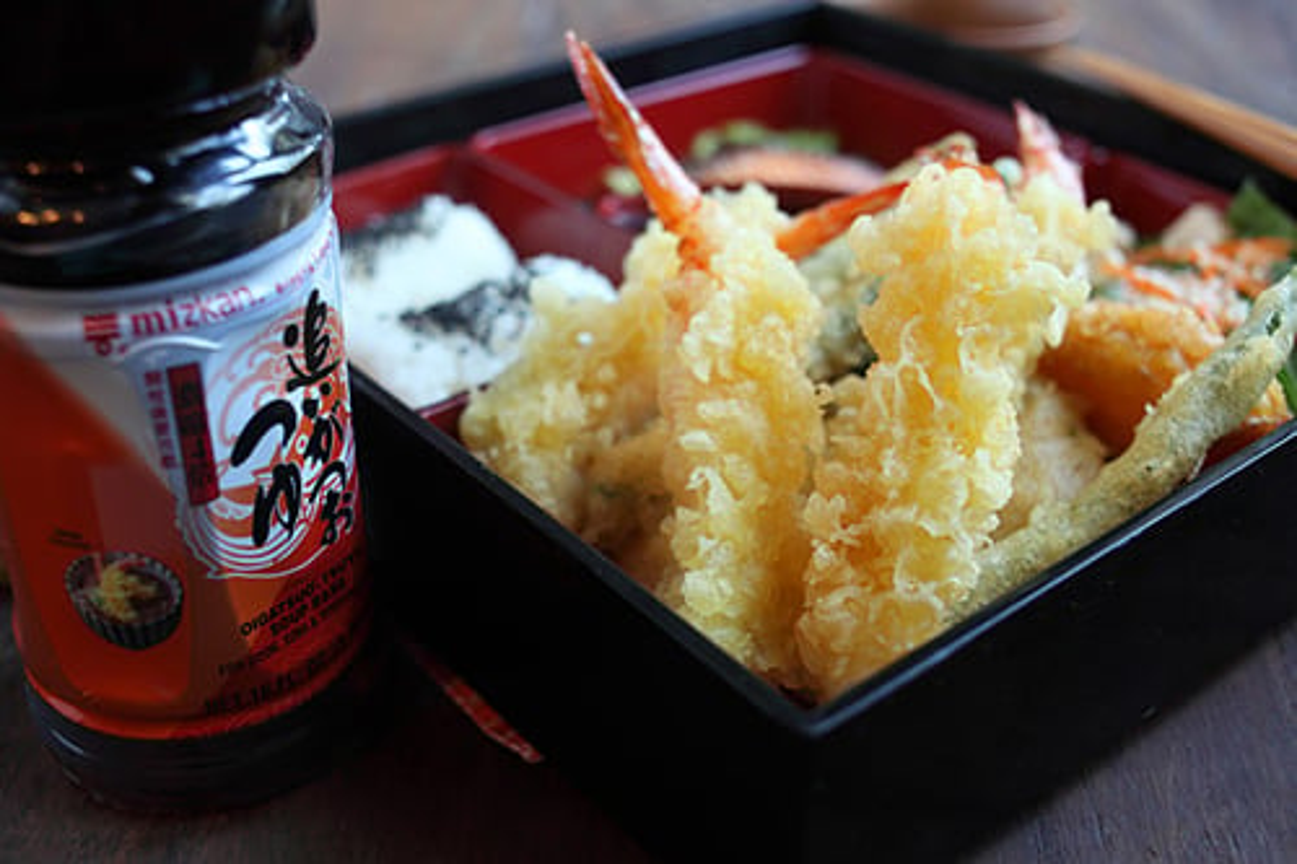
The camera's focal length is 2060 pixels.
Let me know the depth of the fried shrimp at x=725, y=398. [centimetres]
41.3 centimetres

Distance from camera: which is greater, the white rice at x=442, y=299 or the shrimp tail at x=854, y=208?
the white rice

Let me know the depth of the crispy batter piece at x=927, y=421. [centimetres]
39.2 centimetres

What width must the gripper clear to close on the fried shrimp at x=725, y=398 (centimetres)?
3.1 centimetres

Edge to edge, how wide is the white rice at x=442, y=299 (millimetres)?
68 millimetres

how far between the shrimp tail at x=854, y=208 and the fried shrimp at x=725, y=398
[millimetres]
73 millimetres

